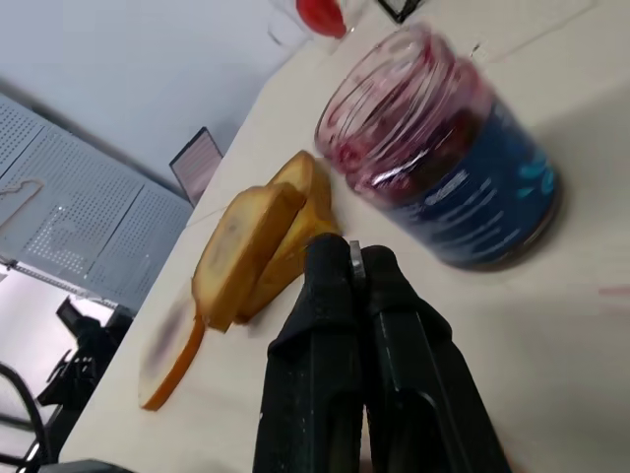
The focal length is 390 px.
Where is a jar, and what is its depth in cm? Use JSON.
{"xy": [423, 140], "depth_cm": 11.4}
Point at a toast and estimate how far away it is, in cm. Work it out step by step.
Location: (254, 224)
Edge pixels: (199, 316), (278, 184)
Span in pixels = sqrt((278 - 199)^2 + (316 - 184)^2) = 154 px
Real span ≈ 10.8 cm
Depth = focal length * real span / span in pixels = 390 * 10.8 / 154 = 27.4 cm
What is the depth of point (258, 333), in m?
0.274
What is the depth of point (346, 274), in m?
0.085
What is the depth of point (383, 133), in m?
0.115
